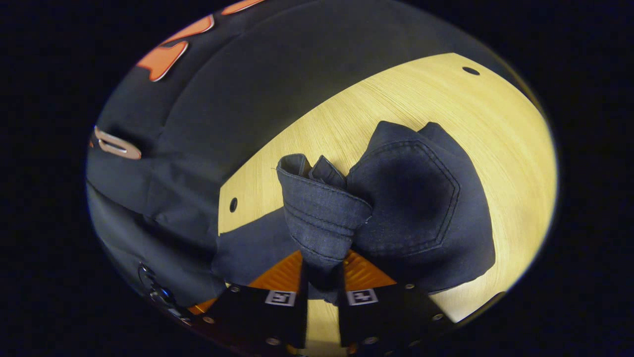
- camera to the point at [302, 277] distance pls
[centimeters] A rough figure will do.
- 9 cm
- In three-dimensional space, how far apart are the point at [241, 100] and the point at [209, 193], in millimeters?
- 484 mm
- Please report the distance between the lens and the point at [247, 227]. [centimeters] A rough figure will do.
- 36 cm
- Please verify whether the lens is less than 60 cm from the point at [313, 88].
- yep
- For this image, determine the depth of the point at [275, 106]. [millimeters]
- 324 mm
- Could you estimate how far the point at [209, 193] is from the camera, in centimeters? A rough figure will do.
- 56 cm
